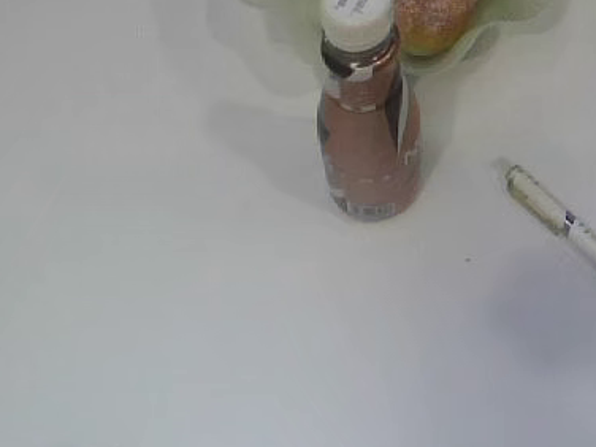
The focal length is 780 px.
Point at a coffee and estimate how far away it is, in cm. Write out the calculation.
Location: (368, 105)
Endpoints: (320, 95), (412, 95)
Size in pixels = 412 − 320 = 92 px
Real size ≈ 4.8 cm
Depth = focal length × real size ÷ size in pixels = 780 × 4.8 ÷ 92 = 40.7 cm
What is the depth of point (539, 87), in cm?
50.2
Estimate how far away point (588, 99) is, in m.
0.493
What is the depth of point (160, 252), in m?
0.511
